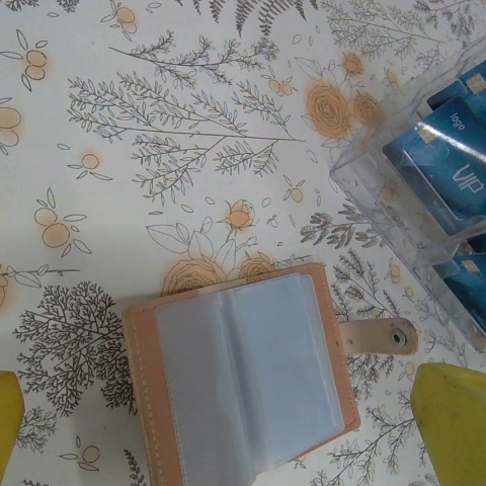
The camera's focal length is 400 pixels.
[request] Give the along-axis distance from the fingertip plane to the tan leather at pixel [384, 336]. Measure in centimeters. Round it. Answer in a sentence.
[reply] Looking down the gripper's axis, the fingertips are behind the tan leather at pixel [384, 336] by 11 cm.
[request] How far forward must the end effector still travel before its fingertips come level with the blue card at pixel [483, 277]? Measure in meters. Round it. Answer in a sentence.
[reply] The blue card at pixel [483, 277] lies ahead of the gripper tips, along the gripper axis, by 0.18 m.
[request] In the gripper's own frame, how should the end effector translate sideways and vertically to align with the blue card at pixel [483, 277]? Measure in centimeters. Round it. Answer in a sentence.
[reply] To center the blue card at pixel [483, 277] on the tool axis, the gripper moves 20 cm to the right and 8 cm down.
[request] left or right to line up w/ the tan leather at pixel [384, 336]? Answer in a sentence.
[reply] To bring the tool in line with the tan leather at pixel [384, 336], nudge it right.
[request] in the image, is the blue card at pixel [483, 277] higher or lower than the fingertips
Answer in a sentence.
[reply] In the image, the blue card at pixel [483, 277] appears higher than the fingertips.
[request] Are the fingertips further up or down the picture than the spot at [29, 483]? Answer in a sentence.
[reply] The fingertips are further up in the picture.
